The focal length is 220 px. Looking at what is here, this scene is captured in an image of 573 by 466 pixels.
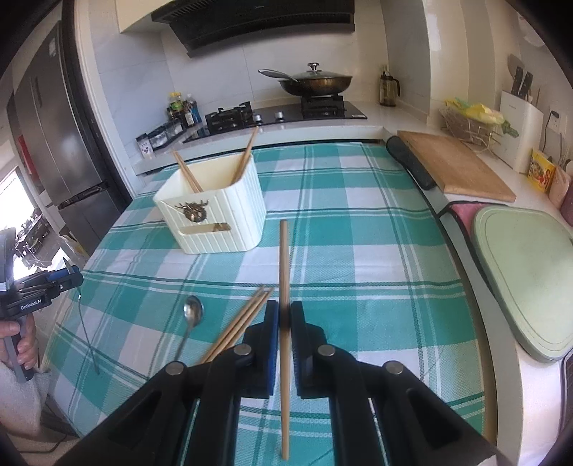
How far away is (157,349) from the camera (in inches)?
10.23

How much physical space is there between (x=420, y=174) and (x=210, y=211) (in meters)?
0.418

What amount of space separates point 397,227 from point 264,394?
36.9 centimetres

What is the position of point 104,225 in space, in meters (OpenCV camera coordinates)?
(-1.082, -0.136, 1.003)

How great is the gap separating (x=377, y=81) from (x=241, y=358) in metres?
1.375

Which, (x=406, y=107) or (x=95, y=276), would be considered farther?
(x=406, y=107)

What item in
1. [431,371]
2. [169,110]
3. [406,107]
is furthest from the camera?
[169,110]

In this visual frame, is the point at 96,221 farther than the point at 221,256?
Yes

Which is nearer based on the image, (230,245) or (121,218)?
(230,245)

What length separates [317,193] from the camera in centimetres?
46.3

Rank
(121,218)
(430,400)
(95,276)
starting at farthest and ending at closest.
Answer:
(121,218)
(95,276)
(430,400)

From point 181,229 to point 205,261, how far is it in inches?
2.78

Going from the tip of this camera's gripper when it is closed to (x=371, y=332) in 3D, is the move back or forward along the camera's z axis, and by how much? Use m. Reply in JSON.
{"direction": "forward", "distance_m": 0.110}

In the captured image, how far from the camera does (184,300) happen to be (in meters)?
0.317

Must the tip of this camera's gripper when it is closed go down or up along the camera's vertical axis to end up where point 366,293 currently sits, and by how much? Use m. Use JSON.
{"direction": "down", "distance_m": 0.024}

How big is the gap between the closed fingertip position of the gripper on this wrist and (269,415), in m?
0.160

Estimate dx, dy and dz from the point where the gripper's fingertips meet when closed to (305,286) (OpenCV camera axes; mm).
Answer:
(31, 18, 176)

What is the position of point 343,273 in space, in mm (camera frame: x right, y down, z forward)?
(88, 36, 310)

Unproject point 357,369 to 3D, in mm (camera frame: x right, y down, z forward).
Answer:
(25, 40, 61)

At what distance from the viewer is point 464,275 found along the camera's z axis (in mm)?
256

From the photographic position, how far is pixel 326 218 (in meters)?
0.397

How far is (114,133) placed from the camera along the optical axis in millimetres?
629

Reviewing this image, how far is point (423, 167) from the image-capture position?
1.216ft

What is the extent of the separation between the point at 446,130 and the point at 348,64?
671mm

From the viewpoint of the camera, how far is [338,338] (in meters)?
0.244

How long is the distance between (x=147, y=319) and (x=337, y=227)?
362 millimetres

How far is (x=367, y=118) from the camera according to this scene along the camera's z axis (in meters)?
0.675
